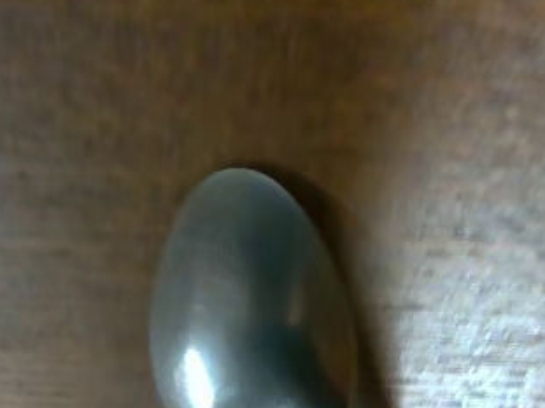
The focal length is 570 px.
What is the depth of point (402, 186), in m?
0.072
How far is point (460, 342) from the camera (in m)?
0.084
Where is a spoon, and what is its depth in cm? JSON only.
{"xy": [253, 340], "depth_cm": 7.0}
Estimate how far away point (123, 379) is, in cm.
8.8
